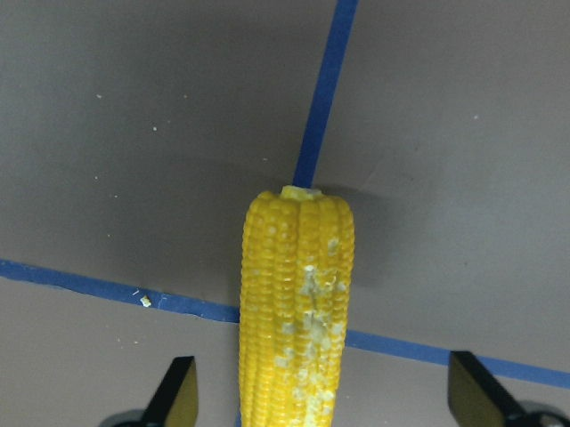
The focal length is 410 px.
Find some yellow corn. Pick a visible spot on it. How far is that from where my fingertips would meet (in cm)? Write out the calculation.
Where the fingertips would meet: pixel (319, 363), depth ≈ 16.0 cm
Yellow corn: pixel (299, 302), depth ≈ 17.6 cm
Ahead = object depth - fingertip depth = 17.6 - 16.0 = 1.6 cm
Right of the fingertips ≈ -0.7 cm
Down from the fingertips ≈ -2.0 cm
Distance = sqrt(ahead^2 + right^2 + down^2) = sqrt(1.6^2 + (-0.7)^2 + (-2.0)^2) = 2.7 cm
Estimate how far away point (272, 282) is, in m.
0.178
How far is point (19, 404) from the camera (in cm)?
22.9
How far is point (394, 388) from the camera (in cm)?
24.0
